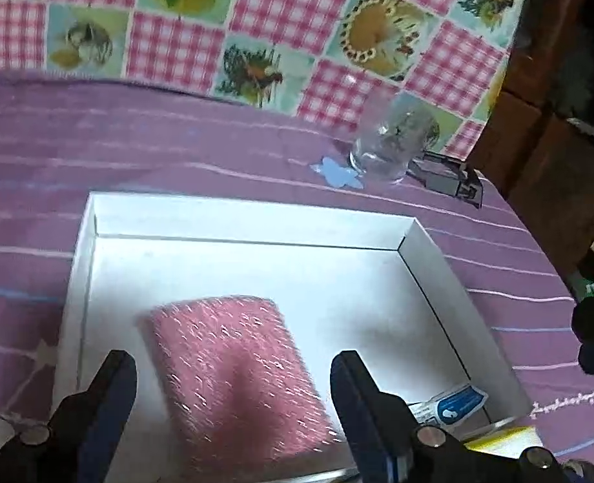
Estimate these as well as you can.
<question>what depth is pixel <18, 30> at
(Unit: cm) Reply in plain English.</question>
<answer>Pixel <18, 30> has a depth from the camera of 39.3 cm.</answer>
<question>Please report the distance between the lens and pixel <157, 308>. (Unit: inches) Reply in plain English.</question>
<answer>The z-distance from the camera to pixel <157, 308> is 9.3 in.</answer>
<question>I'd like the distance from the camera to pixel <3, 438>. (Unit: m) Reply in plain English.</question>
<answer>Pixel <3, 438> lies at roughly 0.141 m from the camera.</answer>
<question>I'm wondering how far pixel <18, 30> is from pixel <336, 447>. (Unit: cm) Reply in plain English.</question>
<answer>The estimated distance from pixel <18, 30> to pixel <336, 447> is 61.1 cm.</answer>
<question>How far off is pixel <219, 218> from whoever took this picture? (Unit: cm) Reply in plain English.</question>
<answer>Pixel <219, 218> lies at roughly 28.9 cm from the camera.</answer>
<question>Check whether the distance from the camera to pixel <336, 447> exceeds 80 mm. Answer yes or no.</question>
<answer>yes</answer>
